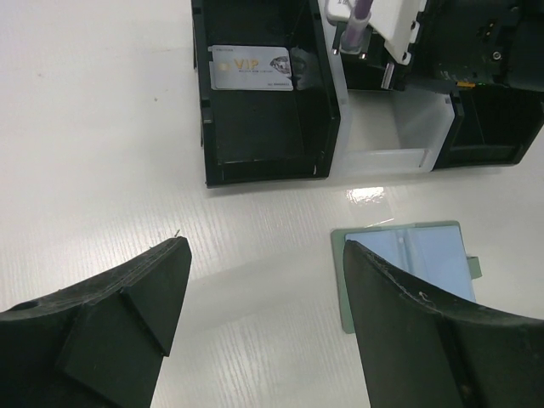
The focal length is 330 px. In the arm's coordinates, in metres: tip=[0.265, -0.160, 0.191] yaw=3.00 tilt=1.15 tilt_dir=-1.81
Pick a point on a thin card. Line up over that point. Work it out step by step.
Thin card: pixel (256, 68)
Spot straight below the gripper: (230, 263)
Error right in the image ≈ 0.022 m
Error up in the image ≈ 0.224 m
Image right, in the arm's axes = (cos(yaw), sin(yaw)) = (cos(3.00), sin(3.00)) = (-0.990, 0.141)
Image up, in the arm's axes = (-sin(yaw), cos(yaw)) = (-0.141, -0.990)
Move = error right · image right + error up · image up = 0.022 · (-0.990, 0.141) + 0.224 · (-0.141, -0.990) = (-0.053, -0.219) m
Target = tip + move = (0.265, -0.160) + (-0.053, -0.219) = (0.212, -0.379) m
Distance to move = √((-0.053)² + (-0.219)²) = 0.225 m
Lined up to begin with (within 0.02 m)? 0.225 ≥ 0.02, so no
